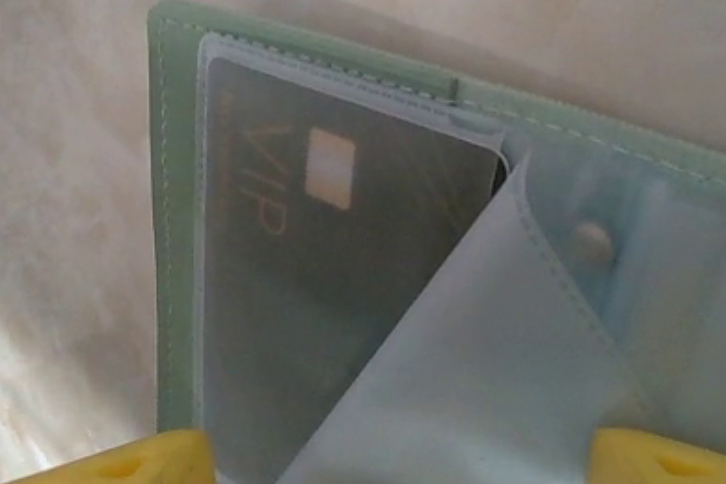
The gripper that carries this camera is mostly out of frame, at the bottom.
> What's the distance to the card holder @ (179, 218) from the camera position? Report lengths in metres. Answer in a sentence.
The card holder @ (179, 218) sits about 0.134 meters away.
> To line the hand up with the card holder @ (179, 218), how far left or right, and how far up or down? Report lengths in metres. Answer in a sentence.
Move 0.040 meters to the left and 0.009 meters up to align with the card holder @ (179, 218).
